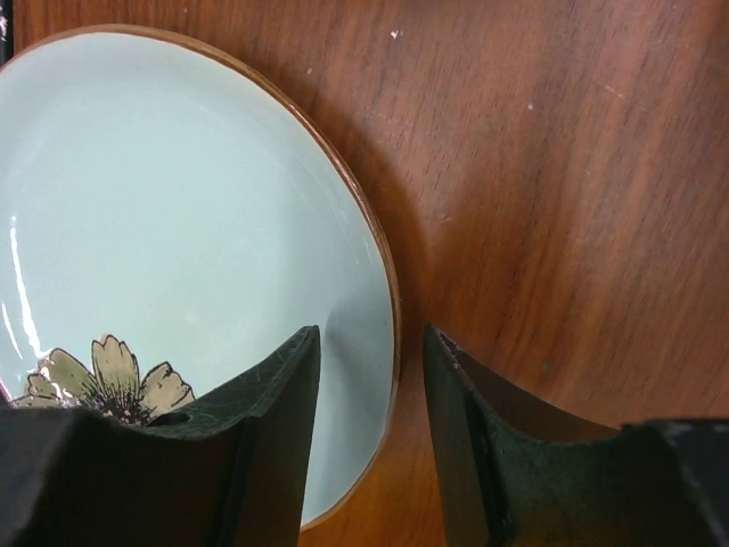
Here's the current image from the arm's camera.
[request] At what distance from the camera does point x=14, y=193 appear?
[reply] Point x=14, y=193 lies at roughly 17.5cm from the camera.
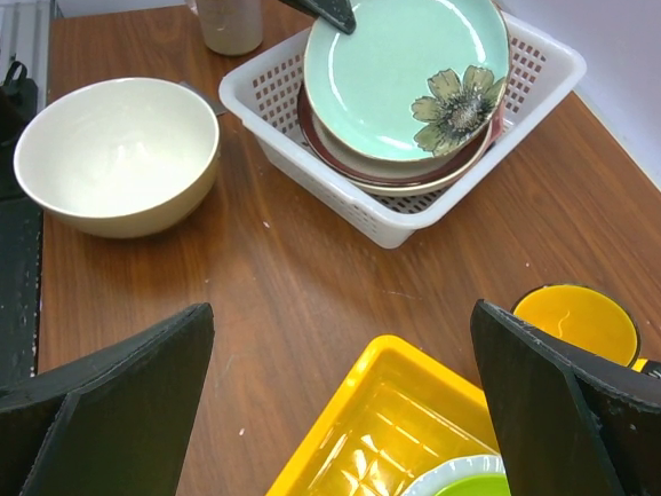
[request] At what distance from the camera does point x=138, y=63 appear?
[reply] Point x=138, y=63 lies at roughly 63.3cm from the camera.
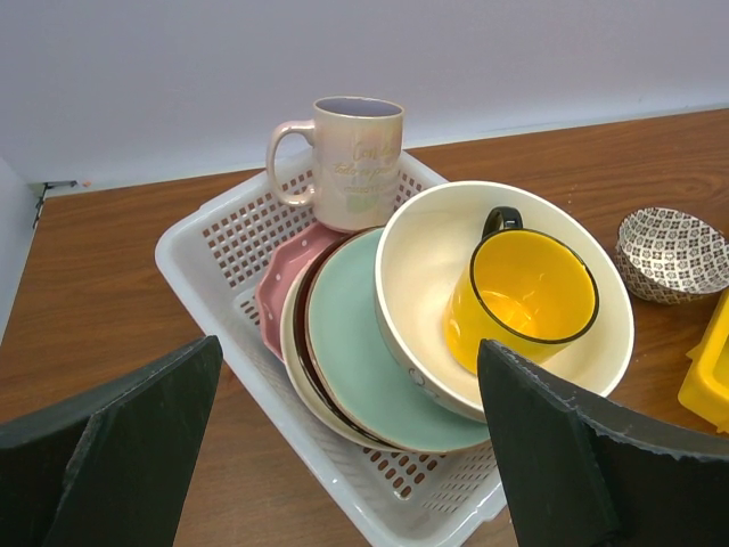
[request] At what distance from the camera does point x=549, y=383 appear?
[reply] Point x=549, y=383 lies at roughly 10.3cm from the camera.
